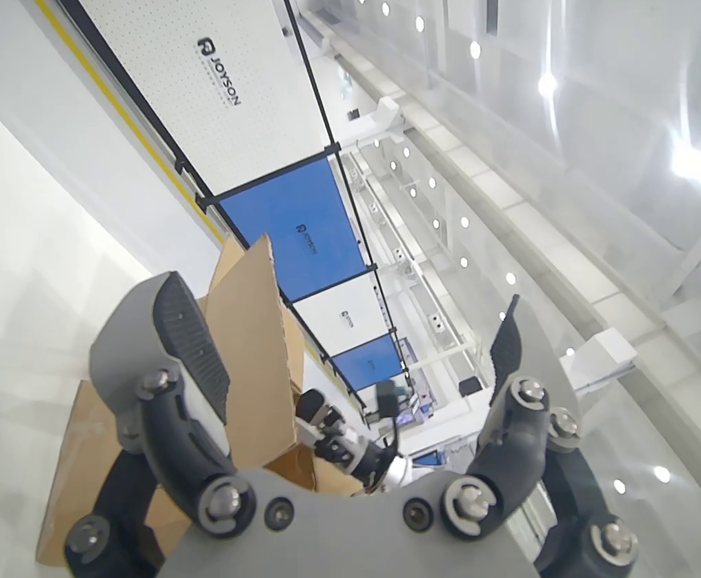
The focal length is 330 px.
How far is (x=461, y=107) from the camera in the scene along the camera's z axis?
6.227 m

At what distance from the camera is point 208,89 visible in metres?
2.030

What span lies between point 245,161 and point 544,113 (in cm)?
473.0

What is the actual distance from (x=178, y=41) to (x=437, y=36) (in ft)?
19.148

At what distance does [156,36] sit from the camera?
5.768 ft

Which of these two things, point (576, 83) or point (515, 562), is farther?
point (576, 83)

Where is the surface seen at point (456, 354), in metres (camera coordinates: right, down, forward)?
(2.219, 1.365, 6.923)

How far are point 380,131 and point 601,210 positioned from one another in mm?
4674

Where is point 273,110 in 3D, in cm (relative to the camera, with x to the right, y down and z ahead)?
(-53.3, -124.1, 222.9)

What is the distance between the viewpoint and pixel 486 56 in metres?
5.296

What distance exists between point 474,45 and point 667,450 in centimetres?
680.6

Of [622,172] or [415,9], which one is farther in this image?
[415,9]

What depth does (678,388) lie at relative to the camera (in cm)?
402.6

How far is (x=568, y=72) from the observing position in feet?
13.845

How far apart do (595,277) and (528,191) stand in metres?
1.835

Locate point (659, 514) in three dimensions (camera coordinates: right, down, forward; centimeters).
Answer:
(455.7, 335.8, 447.8)

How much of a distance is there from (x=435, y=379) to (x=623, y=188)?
447.8cm

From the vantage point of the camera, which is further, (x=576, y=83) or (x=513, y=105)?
(x=513, y=105)

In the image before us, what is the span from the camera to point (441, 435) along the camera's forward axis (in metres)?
5.932

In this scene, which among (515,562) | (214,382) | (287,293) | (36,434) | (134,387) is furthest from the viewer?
(287,293)

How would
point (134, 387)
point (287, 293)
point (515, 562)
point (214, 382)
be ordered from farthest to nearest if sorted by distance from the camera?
point (287, 293), point (214, 382), point (134, 387), point (515, 562)

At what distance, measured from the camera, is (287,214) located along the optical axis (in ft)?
9.427

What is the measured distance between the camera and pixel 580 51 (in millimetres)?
3940
